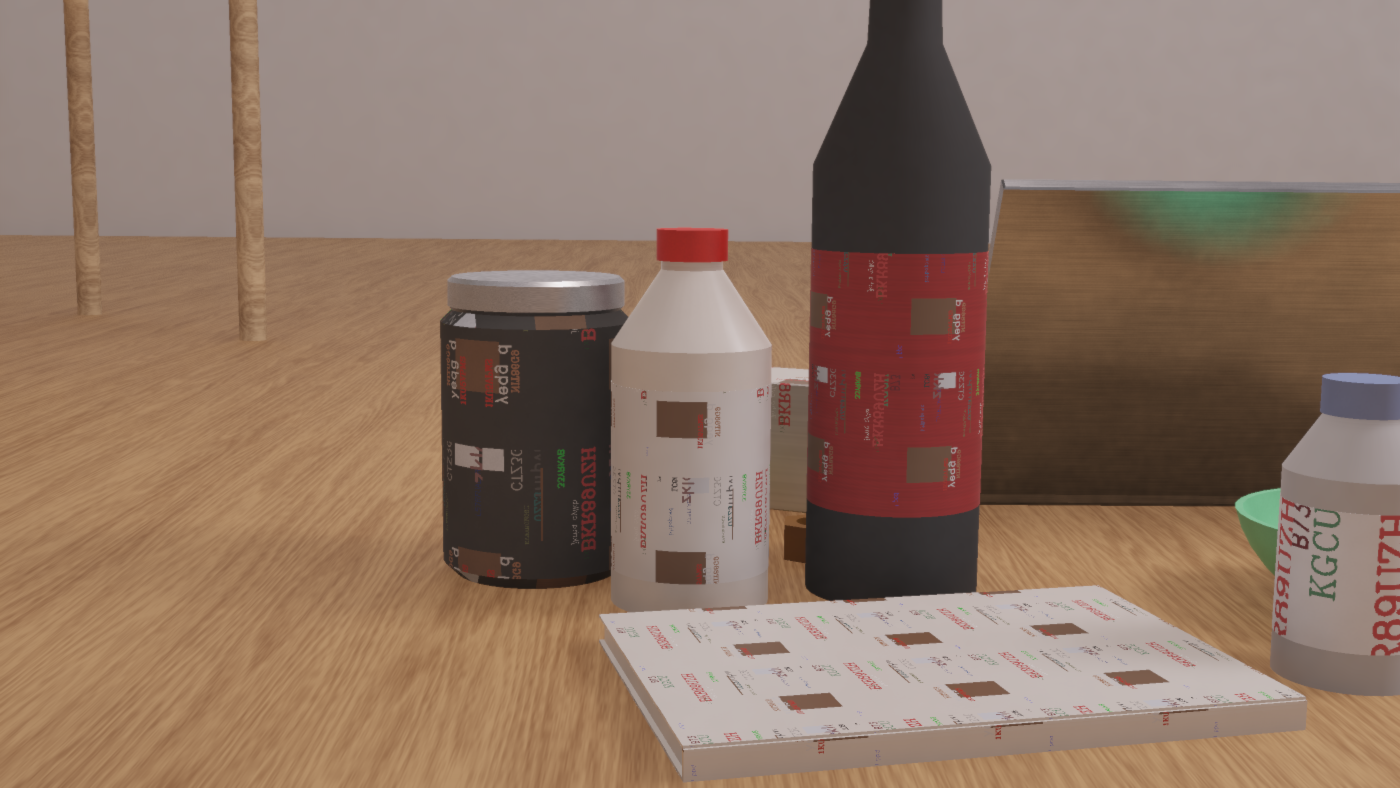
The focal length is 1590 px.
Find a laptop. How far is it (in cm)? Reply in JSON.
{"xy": [1175, 332], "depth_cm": 80.0}
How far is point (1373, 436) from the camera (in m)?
0.56
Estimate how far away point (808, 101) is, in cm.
395.1
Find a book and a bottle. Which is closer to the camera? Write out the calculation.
Book: pixel (928, 681), depth ≈ 54.1 cm
Bottle: pixel (690, 437), depth ≈ 64.1 cm
Compare the depths: 54.1 < 64.1
Closer: book
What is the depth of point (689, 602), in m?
0.65
